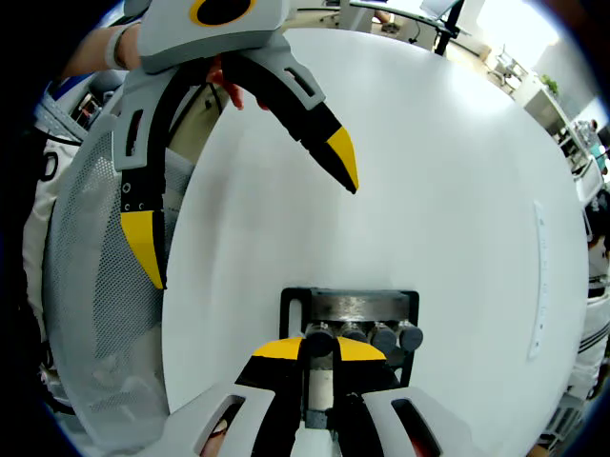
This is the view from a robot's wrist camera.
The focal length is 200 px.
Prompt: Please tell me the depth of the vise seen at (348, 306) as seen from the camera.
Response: ~0.146 m

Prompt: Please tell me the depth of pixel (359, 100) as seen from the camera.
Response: ~0.236 m

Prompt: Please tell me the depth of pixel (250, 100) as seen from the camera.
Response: ~0.239 m

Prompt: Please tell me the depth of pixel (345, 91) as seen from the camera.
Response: ~0.240 m

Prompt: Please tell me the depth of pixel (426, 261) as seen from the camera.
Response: ~0.193 m

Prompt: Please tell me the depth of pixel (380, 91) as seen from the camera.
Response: ~0.241 m

